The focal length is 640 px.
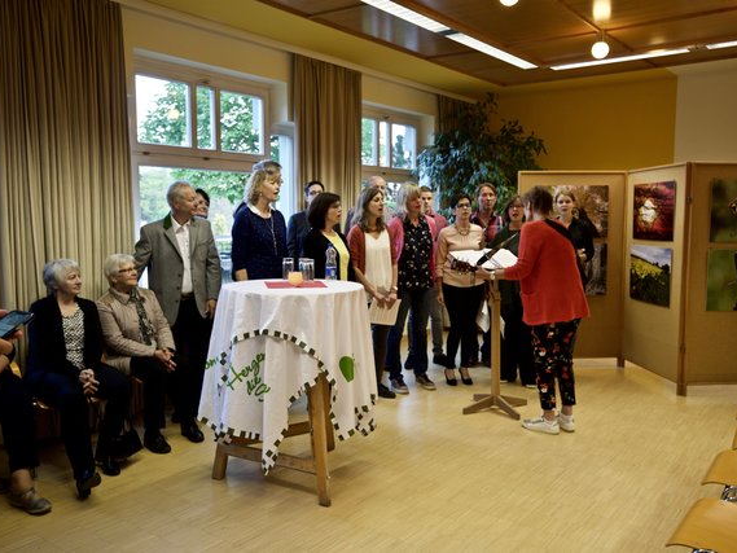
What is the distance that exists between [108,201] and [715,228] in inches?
170

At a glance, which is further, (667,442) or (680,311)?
(680,311)

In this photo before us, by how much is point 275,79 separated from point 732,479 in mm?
4650

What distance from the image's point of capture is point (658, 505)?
2.98 m

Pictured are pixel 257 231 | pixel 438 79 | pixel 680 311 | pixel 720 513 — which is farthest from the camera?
pixel 438 79

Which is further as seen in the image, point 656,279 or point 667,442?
point 656,279

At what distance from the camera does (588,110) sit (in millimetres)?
7510

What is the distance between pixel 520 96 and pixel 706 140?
7.29ft

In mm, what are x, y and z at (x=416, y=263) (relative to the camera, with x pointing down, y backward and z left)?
(-98, -4805, -362)

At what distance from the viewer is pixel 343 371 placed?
3019mm

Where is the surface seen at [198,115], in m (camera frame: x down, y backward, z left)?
(-1.30, -5.17, 1.37)

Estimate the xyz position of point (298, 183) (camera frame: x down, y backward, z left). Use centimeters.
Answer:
(-84, -573, 63)

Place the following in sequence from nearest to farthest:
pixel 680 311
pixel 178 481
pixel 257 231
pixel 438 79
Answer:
pixel 178 481
pixel 257 231
pixel 680 311
pixel 438 79

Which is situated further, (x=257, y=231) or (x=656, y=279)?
(x=656, y=279)

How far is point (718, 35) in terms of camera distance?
17.3ft

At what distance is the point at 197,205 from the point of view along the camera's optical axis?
4.59 metres

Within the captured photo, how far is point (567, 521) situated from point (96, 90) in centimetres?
373

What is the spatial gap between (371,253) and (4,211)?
2.23m

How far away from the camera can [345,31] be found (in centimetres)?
516

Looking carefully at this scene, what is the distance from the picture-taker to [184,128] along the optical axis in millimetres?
5083

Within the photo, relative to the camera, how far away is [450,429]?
4069mm

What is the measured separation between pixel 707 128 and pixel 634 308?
8.76 feet

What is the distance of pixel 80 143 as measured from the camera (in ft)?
13.3
